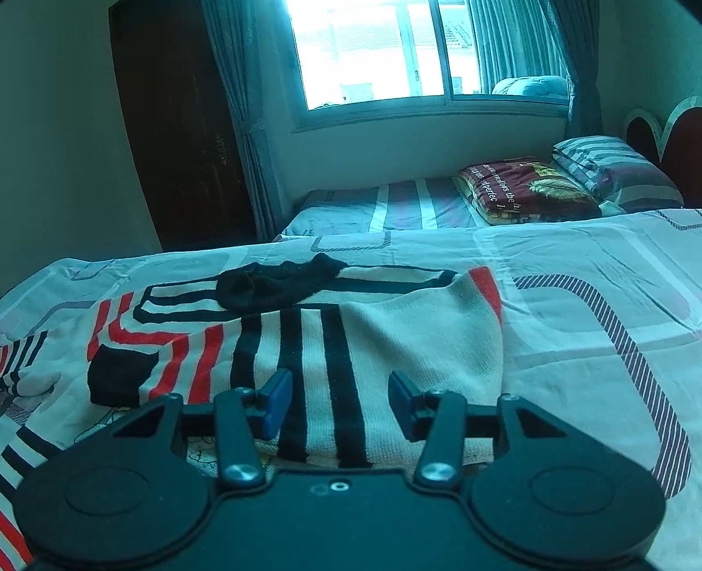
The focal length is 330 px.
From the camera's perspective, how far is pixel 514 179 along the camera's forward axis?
1.219 metres

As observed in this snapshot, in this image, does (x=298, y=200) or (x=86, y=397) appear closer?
(x=86, y=397)

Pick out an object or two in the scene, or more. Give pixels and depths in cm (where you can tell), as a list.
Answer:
- window (372, 53)
- bedsheet (595, 317): 24.7 cm
- pillow (528, 188): 113.9 cm
- sweater (305, 353): 26.6 cm

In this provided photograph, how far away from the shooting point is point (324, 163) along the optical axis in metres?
1.825

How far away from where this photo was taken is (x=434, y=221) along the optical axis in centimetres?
128.1

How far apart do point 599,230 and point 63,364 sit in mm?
759

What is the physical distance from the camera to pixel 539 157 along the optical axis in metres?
1.625

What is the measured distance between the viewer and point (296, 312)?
12.10 inches

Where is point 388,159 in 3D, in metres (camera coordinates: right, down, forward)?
(0.214, -0.714, 1.783)

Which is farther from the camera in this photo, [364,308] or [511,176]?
[511,176]

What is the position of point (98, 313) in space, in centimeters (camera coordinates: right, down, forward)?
(-36.4, 3.6, 37.7)

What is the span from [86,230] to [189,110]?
992 mm

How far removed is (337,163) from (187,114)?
3.371 ft

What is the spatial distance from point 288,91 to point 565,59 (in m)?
1.615

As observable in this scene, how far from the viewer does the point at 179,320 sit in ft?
1.138

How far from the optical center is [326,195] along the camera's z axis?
178.0cm

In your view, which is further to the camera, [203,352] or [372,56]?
[372,56]

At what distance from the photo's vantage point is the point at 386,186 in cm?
179.1
